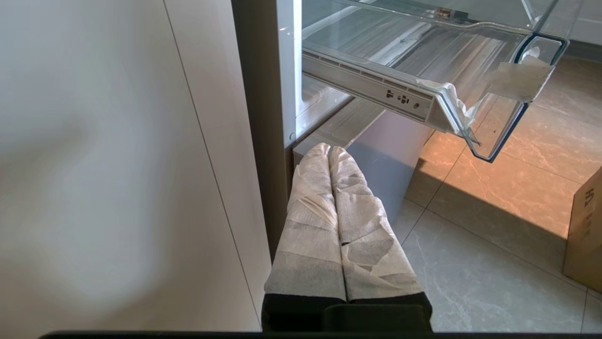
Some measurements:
Of the spot at pixel (186,264) and the floor at (493,263), the one in front from the camera's view is the spot at pixel (186,264).
The spot at pixel (170,192) lies at roughly 306 mm from the camera.
From the viewpoint of this photo, the spot at pixel (50,102) is 190 mm away.
The spot at pixel (202,222) lies at a distance from the floor at (493,263) of about 1150 mm.
